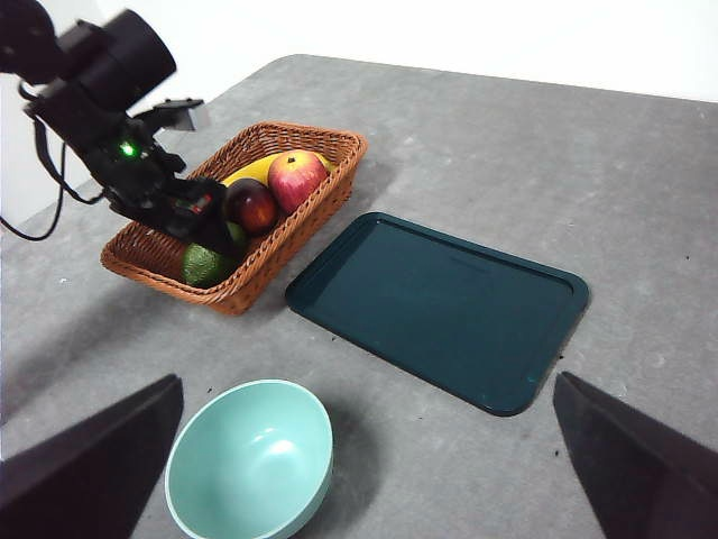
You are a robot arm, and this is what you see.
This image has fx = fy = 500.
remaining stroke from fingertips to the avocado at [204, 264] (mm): 391
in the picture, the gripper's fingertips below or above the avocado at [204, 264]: below
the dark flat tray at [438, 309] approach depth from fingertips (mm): 331
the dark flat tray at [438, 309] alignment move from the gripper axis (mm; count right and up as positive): [67, -140]
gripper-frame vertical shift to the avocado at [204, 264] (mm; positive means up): -116
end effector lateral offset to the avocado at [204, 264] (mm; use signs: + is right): -171
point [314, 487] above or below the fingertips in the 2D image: below
